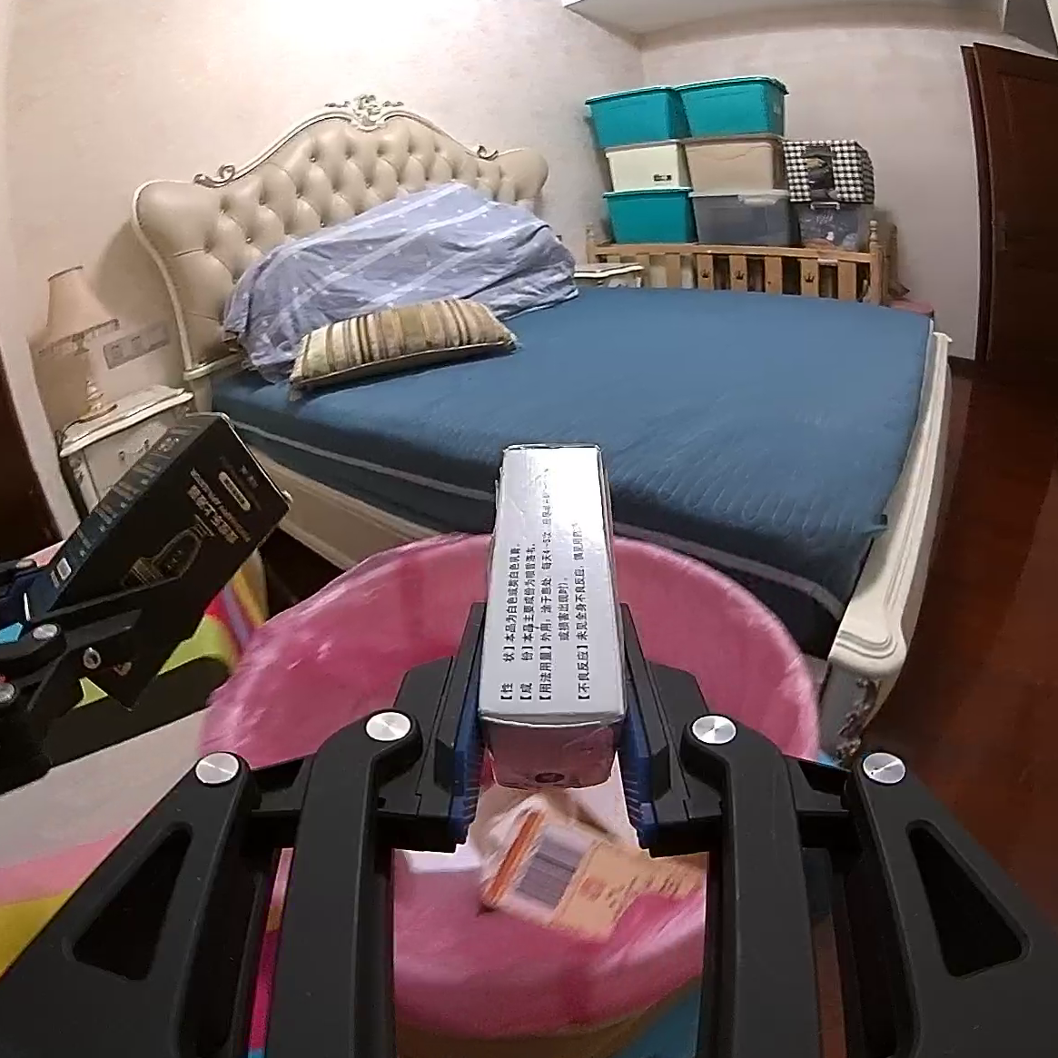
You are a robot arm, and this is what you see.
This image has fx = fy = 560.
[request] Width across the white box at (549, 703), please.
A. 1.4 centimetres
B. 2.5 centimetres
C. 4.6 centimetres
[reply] B
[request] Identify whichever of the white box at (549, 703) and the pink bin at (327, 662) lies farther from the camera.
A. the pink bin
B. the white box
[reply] A
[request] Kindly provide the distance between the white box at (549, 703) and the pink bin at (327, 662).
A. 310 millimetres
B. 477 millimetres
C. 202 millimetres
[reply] C
